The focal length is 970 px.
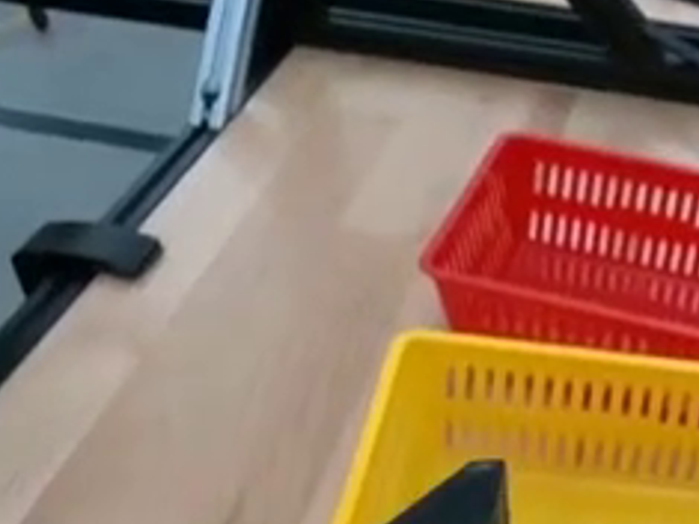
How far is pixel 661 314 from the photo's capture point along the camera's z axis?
16.56 inches

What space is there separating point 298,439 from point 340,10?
0.356 metres

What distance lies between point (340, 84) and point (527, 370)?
12.37 inches

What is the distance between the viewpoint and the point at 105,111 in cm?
227.0

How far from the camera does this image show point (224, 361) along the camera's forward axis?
1.366 feet

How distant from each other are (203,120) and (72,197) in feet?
4.894

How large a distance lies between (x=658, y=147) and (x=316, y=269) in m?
0.213

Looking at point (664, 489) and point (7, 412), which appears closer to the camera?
point (664, 489)

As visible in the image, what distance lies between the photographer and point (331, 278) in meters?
0.455

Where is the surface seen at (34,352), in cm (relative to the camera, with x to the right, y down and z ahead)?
(-12.5, 3.8, 42.9)

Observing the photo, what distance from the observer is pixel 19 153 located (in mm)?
2142

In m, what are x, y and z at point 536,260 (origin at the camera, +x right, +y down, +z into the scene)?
(0.090, -0.001, 0.454)

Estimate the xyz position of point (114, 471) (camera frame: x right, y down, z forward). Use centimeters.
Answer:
(-8.3, 7.7, 37.4)

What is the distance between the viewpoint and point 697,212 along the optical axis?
0.418 metres

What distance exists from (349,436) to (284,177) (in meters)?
0.188

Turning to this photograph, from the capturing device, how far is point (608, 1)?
56.3 centimetres

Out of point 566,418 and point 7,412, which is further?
point 7,412

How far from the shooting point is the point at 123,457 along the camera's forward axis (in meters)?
0.379

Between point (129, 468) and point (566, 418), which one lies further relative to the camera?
point (129, 468)

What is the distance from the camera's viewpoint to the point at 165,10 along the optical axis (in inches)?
26.40

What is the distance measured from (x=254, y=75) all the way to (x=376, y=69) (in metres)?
0.073
